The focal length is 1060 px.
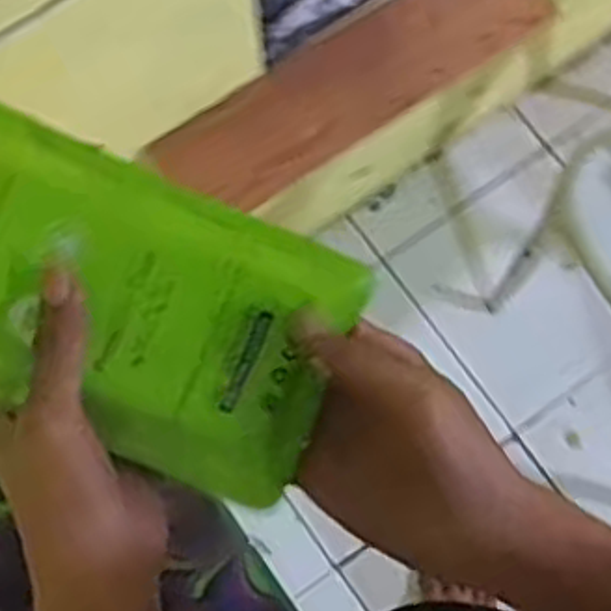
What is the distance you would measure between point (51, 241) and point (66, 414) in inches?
2.73

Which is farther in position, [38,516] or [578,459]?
[578,459]

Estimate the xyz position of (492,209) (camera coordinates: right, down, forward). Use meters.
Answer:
(0.272, -0.139, 1.536)

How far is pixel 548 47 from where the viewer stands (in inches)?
59.87

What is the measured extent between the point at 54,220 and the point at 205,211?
59mm

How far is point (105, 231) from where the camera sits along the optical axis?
422 mm

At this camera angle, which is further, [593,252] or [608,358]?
[608,358]

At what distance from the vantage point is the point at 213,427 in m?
0.434

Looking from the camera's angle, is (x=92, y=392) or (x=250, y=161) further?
(x=250, y=161)

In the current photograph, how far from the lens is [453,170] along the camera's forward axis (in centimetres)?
152.7

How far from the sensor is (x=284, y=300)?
0.427m

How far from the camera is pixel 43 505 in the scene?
411mm

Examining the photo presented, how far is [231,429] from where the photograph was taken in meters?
0.434

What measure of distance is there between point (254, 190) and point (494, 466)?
60.1cm

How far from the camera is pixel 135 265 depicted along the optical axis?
42.5 cm

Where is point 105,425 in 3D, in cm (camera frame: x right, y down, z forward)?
(-8.1, 4.8, 43.1)

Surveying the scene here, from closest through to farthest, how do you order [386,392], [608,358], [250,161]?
1. [386,392]
2. [250,161]
3. [608,358]

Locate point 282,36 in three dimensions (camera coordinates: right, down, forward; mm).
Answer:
(-20, -233, 915)

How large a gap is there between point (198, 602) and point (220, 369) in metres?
0.966

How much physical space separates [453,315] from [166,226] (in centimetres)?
107.1

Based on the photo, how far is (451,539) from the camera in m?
0.420

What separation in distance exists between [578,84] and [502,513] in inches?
49.77

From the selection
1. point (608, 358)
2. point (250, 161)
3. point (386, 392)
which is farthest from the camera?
point (608, 358)
